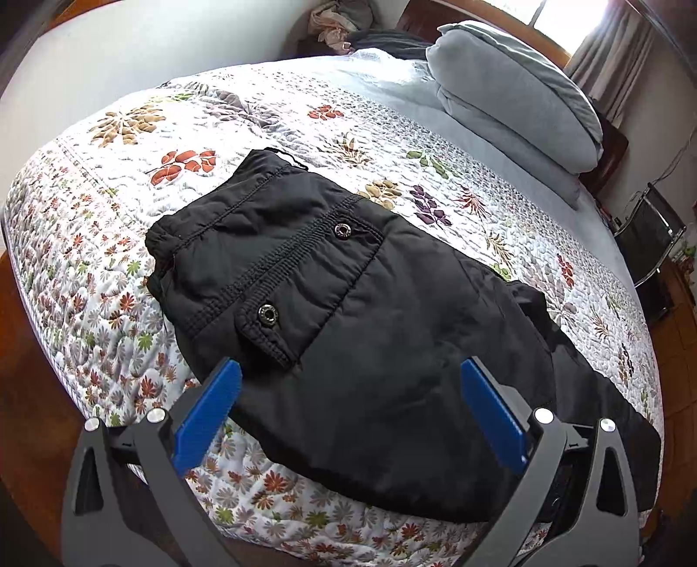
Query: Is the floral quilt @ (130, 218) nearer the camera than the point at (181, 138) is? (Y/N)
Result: Y
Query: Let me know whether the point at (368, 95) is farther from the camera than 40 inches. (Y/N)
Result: N
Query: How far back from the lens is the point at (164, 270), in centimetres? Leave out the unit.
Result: 12.0
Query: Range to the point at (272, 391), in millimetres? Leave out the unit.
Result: 125
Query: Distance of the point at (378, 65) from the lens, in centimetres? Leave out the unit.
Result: 71.1
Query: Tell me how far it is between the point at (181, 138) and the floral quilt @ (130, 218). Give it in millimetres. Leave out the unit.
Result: 147
